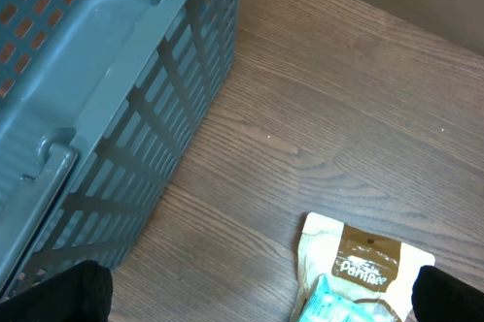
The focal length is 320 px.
- From the wrist camera's view, if the gripper slides right, is it moving away from or toward the beige snack pouch?
1. toward
2. away from
- 1
- If I poke the beige snack pouch on its right side, will it slide toward the centre of the photo?
1. no
2. yes
- 2
